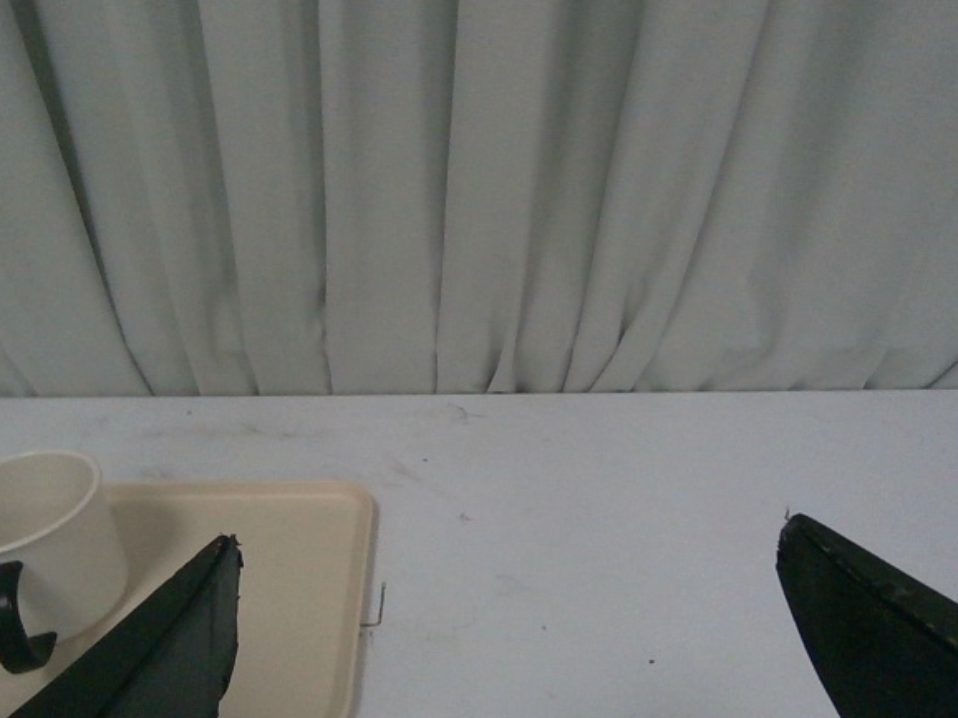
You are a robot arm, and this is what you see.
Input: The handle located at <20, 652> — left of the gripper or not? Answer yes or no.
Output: Yes.
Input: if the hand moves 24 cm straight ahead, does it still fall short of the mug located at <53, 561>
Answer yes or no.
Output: No.
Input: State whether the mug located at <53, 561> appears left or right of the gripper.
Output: left
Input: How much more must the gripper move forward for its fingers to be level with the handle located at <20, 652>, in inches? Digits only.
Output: 5.7
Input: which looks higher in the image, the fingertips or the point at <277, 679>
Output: The fingertips.
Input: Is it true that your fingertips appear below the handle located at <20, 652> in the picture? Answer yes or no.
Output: No.
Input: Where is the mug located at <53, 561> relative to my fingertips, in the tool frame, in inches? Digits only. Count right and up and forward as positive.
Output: -8.5, -7.6, 7.5
